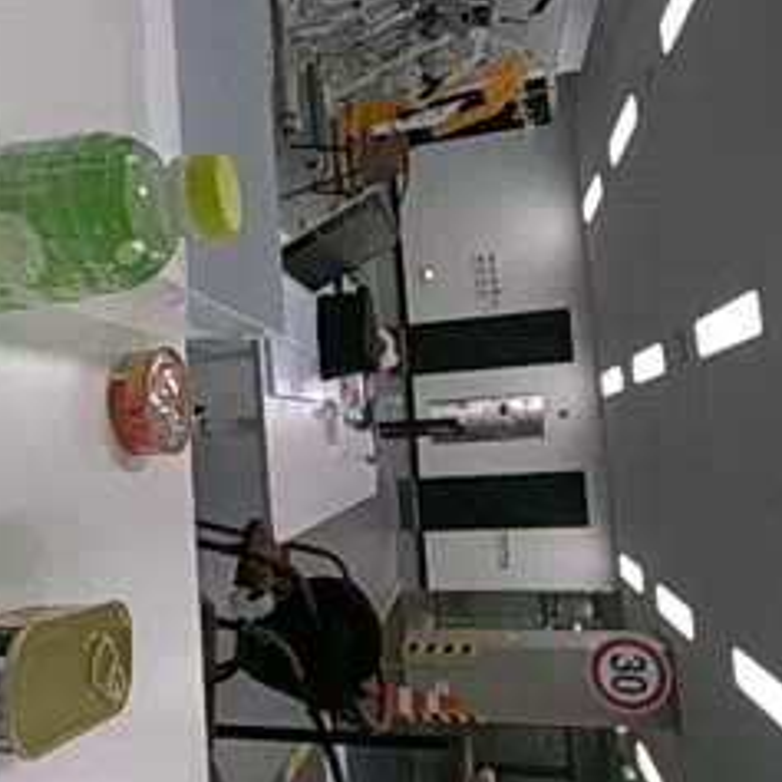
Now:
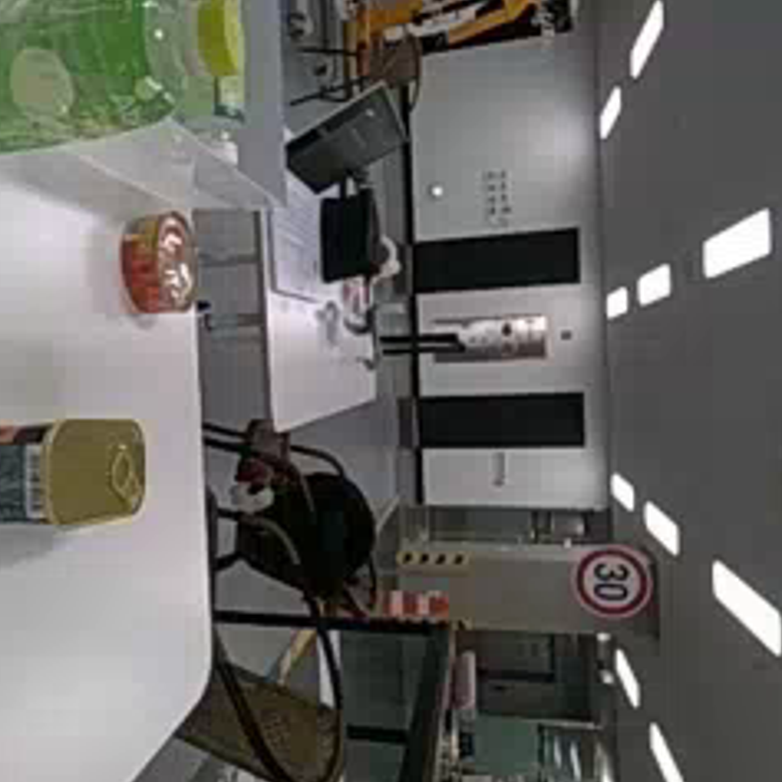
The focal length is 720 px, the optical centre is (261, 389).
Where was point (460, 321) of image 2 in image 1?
[457, 401]
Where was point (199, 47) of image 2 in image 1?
[189, 206]
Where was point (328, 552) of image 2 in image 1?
[332, 658]
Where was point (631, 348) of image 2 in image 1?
[629, 426]
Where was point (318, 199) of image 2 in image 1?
[314, 297]
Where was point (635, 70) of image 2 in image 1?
[614, 160]
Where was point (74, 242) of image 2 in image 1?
[54, 390]
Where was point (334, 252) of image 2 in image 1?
[332, 348]
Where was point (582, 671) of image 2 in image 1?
[602, 766]
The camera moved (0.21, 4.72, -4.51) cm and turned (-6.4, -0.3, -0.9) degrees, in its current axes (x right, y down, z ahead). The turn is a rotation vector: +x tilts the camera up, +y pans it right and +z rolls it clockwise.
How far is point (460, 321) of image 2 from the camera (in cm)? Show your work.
Match in image 1: (457, 401)
Lens distortion: small
With the camera's turn undone = (457, 401) rotated by (6.4, 0.3, 0.9) degrees = (462, 323)
Shift in x = 462 - 460 = 2 px, too small to triangulate
Depth by eye: about 801.2 cm
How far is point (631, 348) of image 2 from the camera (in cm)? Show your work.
Match in image 1: (629, 426)
Lens distortion: small
With the camera's turn undone = (629, 426) rotated by (6.4, 0.3, 0.9) degrees = (634, 351)
Shift in x = 634 - 631 = 3 px, too small to triangulate
Depth by eye: about 719.3 cm
